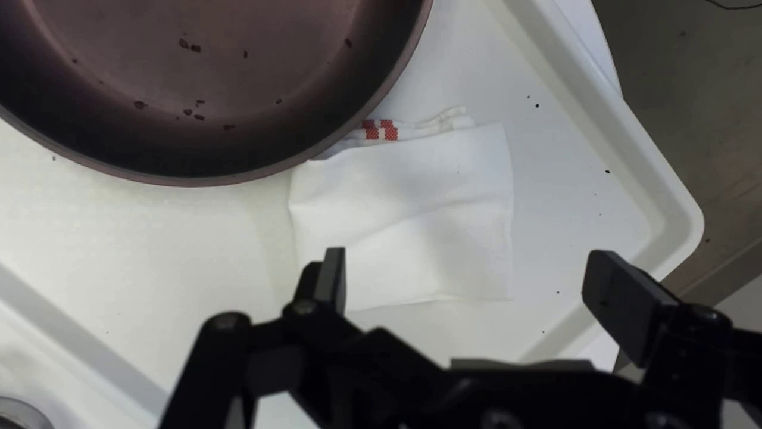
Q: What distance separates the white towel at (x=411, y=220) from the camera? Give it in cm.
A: ~35.4cm
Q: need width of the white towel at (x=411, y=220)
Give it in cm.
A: ~17.9cm
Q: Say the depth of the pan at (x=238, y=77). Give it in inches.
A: ~12.8in
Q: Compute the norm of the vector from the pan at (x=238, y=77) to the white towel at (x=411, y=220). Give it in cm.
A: ~17.1cm
